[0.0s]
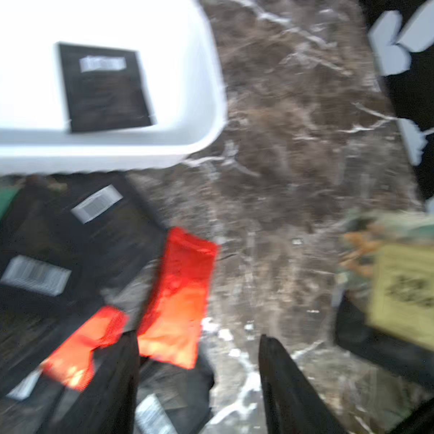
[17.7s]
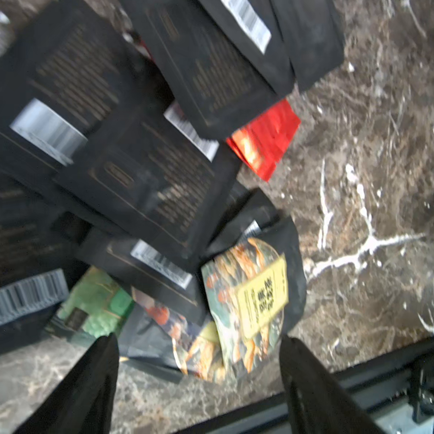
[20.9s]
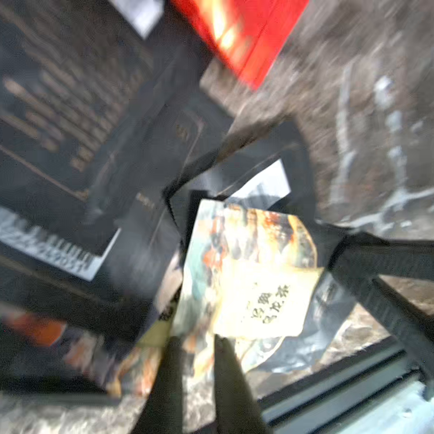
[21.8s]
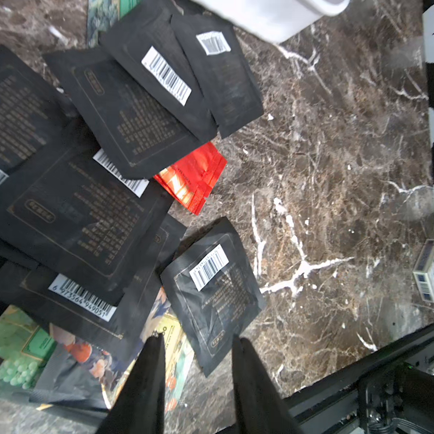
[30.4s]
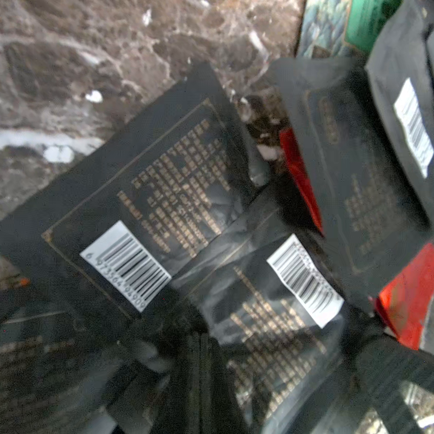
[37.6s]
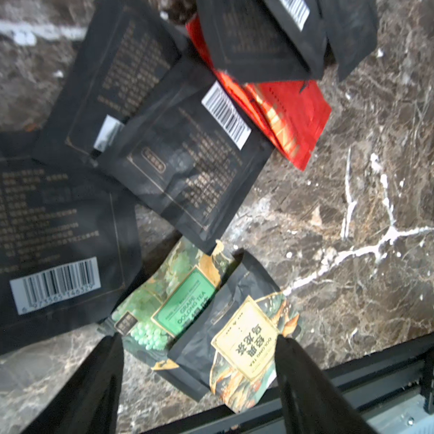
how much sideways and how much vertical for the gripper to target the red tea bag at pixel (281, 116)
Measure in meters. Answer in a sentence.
Translate 0.046 m right and 0.070 m up.
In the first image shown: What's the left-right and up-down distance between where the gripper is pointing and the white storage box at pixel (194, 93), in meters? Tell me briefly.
0.010 m left and 0.077 m up in the tool frame.
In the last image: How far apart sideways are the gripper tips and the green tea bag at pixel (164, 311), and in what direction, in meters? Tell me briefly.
For the green tea bag at pixel (164, 311): 0.023 m left.
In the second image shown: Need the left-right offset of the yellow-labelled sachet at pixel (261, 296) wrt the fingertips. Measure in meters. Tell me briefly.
0.037 m right, approximately.
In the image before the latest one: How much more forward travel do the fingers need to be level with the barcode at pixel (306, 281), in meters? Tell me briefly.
0.011 m ahead.
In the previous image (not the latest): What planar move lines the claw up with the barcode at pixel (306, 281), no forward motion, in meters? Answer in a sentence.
That's 0.040 m right and 0.022 m up.
